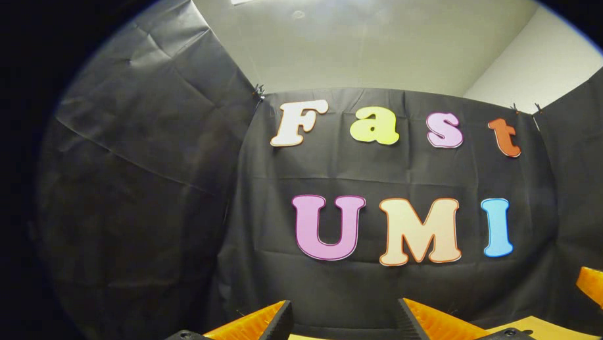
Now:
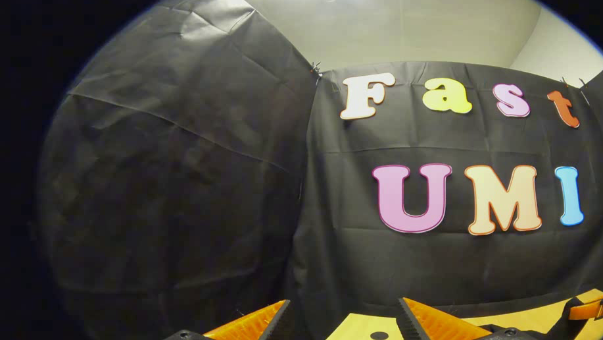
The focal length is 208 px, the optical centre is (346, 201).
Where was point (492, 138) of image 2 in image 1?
[415, 170]
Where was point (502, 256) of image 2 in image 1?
[417, 285]
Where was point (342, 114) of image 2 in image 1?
[272, 141]
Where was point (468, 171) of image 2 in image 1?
[383, 204]
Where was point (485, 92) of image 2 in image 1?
[418, 122]
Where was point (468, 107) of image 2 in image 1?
[395, 138]
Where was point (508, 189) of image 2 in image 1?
[425, 222]
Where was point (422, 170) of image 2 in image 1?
[337, 201]
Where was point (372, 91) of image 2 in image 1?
[304, 118]
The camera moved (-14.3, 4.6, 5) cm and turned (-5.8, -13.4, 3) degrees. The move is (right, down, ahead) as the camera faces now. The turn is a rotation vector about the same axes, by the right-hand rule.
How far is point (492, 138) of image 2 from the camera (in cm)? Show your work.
Match in image 1: (415, 170)
Lens distortion: too large to triangulate
Depth ~ 66.1 cm
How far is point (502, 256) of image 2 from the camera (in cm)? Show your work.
Match in image 1: (417, 285)
Lens distortion: too large to triangulate
Depth ~ 60.3 cm
